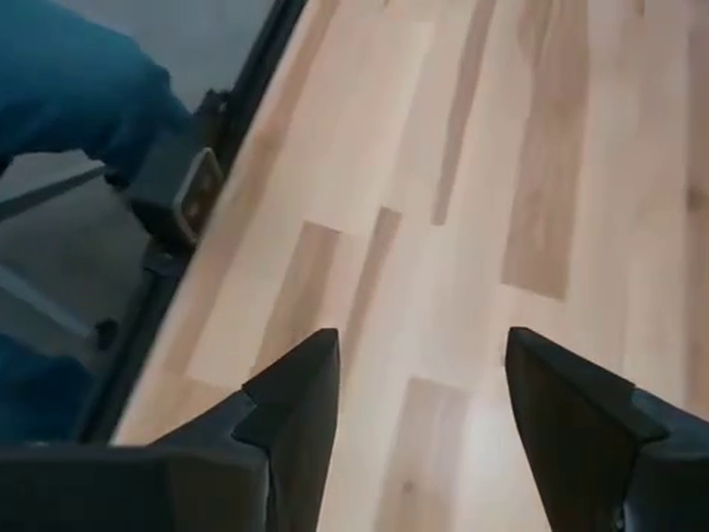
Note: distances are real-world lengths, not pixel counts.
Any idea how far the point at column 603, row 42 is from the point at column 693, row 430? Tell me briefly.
Roughly 0.435 m in a straight line.

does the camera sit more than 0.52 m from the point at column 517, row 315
Nope.

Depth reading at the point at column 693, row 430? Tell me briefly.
Somewhere near 0.059 m.

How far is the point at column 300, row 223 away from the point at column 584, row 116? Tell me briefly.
~0.241 m

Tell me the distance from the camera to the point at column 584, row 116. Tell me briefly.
The point at column 584, row 116 sits about 0.368 m away.

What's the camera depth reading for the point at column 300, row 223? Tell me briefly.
Its depth is about 0.305 m.

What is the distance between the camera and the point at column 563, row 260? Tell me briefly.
Roughly 0.320 m.

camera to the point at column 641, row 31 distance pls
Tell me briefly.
Around 0.410 m.

